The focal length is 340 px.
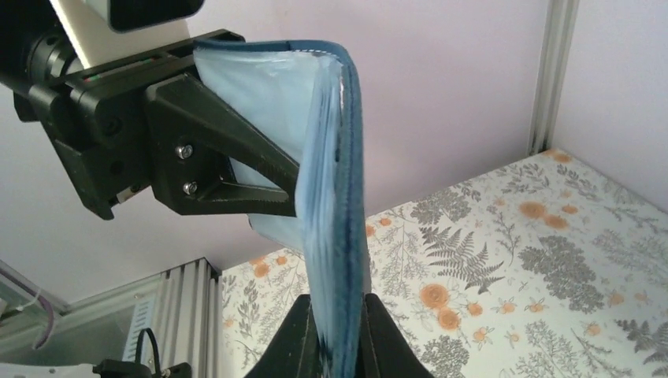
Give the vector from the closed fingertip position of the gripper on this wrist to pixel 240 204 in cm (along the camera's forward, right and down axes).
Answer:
(5.2, -4.3, -2.9)

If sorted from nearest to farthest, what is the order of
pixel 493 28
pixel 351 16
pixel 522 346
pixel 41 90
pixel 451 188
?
pixel 41 90 → pixel 522 346 → pixel 351 16 → pixel 493 28 → pixel 451 188

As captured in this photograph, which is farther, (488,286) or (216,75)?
(488,286)

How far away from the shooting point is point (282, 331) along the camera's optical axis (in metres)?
0.070

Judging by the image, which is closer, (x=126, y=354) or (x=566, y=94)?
(x=126, y=354)

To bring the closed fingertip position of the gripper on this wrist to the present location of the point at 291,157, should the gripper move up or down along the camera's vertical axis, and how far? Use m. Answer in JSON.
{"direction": "up", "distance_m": 0.047}

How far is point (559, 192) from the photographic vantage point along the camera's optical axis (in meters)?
0.586

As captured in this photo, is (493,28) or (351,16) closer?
(351,16)

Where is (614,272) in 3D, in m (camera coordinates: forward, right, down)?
(0.459, 0.382, 0.110)

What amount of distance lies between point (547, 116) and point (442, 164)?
0.223 metres

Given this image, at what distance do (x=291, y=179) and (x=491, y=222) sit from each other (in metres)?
0.531

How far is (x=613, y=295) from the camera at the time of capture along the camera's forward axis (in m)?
0.437

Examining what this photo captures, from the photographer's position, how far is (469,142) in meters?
0.660

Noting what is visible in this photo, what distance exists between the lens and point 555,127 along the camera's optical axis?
2.176ft

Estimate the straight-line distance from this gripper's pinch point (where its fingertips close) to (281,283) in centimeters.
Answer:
50.7

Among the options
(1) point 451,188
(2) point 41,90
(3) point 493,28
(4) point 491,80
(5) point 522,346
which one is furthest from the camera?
(1) point 451,188

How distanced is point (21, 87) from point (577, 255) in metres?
0.623

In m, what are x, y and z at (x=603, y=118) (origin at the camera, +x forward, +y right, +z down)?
(0.559, 0.447, -0.123)

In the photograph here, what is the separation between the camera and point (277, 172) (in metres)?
0.126

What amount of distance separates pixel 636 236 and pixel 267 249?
0.619 m

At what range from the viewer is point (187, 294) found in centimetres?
60.8

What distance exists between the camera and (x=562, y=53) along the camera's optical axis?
0.576 meters

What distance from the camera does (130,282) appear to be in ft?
2.153

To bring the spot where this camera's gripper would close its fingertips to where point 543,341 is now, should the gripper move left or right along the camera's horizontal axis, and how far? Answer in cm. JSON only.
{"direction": "right", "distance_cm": 25.6}

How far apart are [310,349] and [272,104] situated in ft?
0.278

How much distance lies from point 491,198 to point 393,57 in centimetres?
30.7

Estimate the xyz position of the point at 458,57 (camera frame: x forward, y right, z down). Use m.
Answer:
(0.552, 0.202, -0.221)
